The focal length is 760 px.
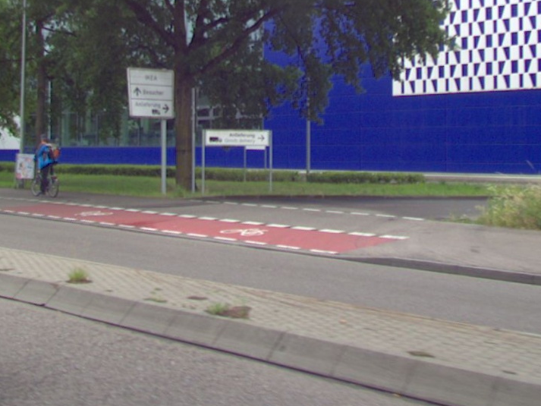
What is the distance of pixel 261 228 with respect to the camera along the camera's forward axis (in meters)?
15.7

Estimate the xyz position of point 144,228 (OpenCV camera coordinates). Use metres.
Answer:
(-2.68, 0.51, 16.01)

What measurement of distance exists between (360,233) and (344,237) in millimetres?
531

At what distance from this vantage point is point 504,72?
42.1 m

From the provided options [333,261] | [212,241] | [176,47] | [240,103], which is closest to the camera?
[333,261]

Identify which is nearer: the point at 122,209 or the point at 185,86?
the point at 122,209

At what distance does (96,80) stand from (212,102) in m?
4.99

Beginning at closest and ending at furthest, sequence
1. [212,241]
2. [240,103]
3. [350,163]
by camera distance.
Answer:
[212,241] < [240,103] < [350,163]

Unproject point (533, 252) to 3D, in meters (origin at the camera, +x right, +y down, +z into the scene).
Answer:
(3.97, 0.71, 11.84)

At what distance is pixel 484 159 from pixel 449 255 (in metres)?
33.0

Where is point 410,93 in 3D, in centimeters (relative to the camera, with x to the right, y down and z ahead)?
(843, -641, 4566)

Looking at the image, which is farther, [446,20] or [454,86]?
[454,86]

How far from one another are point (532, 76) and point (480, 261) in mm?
33034

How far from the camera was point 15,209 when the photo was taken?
2130 cm

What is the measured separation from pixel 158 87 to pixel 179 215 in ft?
16.1

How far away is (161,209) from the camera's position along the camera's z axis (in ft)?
66.7

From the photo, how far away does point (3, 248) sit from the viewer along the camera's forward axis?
39.2 feet

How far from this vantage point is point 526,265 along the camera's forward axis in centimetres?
1070

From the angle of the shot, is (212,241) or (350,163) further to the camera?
(350,163)

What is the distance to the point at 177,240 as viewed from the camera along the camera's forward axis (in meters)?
14.0

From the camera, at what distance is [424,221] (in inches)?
653

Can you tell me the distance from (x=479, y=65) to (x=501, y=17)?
278cm

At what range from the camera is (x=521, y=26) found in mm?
41496
